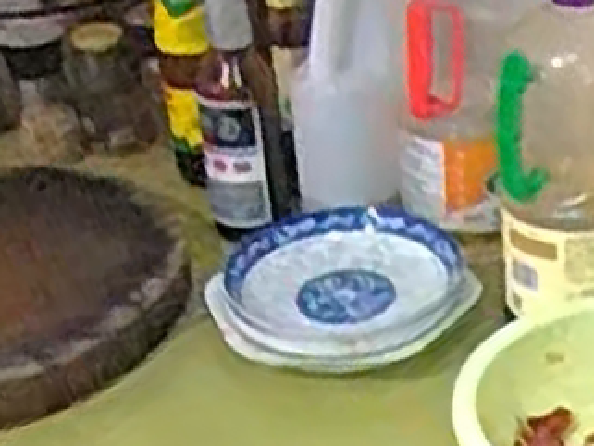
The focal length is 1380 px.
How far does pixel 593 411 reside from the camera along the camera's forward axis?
86.4 centimetres

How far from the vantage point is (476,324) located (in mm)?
941

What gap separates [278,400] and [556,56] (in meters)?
0.282

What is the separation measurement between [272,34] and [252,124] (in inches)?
3.22

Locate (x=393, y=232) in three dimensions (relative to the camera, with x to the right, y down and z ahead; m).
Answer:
(0.070, 0.007, 1.000)

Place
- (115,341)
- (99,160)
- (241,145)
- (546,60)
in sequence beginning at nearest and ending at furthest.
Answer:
(546,60) < (115,341) < (241,145) < (99,160)

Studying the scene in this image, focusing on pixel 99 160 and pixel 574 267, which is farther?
pixel 99 160

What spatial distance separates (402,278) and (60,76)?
304mm

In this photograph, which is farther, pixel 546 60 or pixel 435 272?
pixel 435 272

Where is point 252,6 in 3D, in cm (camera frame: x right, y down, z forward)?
(-3.2, -15.7, 101.3)

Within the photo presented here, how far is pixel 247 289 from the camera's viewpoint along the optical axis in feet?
3.163

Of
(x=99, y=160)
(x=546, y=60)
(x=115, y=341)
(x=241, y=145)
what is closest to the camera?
(x=546, y=60)

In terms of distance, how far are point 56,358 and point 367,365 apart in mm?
203

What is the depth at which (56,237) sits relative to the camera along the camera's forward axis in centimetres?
102.6

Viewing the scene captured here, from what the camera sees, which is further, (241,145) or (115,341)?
(241,145)

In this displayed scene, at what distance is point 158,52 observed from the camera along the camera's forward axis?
104.3 centimetres

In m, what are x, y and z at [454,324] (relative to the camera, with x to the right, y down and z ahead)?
(0.108, 0.070, 0.938)

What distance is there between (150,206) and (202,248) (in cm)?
5.0

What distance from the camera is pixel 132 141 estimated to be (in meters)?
1.111

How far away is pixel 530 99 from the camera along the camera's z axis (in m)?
0.852

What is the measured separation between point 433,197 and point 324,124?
0.124 metres

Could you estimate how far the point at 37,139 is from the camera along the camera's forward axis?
110.7cm

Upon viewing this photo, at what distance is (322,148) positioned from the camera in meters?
1.089
